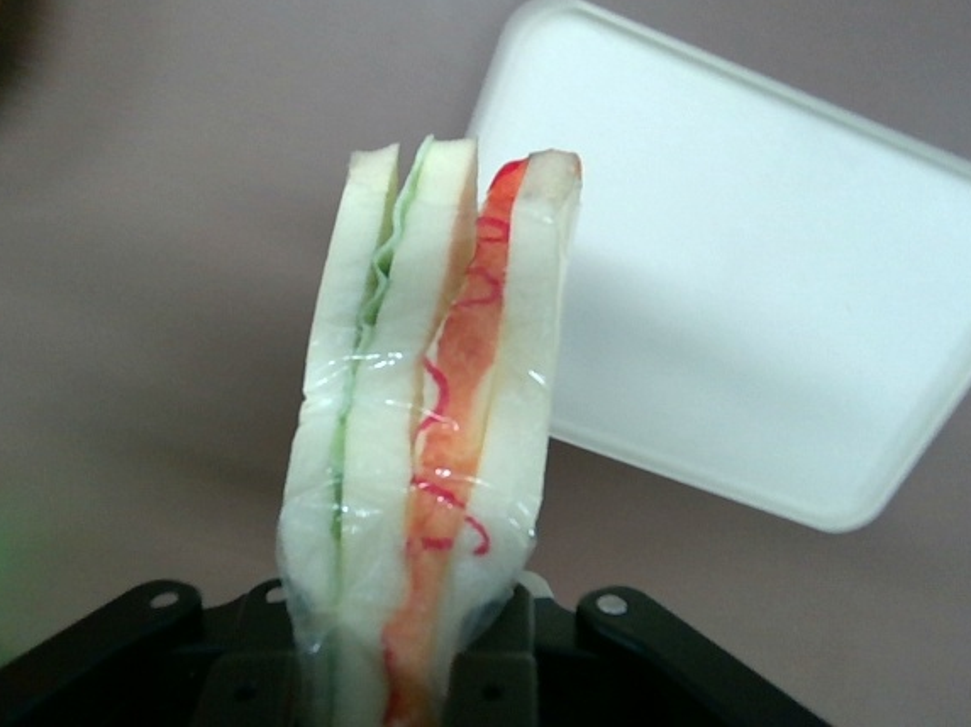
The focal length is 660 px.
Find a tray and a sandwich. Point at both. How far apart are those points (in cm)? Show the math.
Tray: at (753, 304), depth ~ 44.0 cm
Sandwich: at (432, 424), depth ~ 10.3 cm
Gap across the image ~ 19.9 cm
Depth gap = 44.0 - 10.3 = 33.7 cm
Distance = sqrt(gap across the image**2 + depth gap**2) = sqrt(19.9**2 + 33.7**2) = 39.1 cm
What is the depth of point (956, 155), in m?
0.404
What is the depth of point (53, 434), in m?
0.489
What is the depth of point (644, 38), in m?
0.386
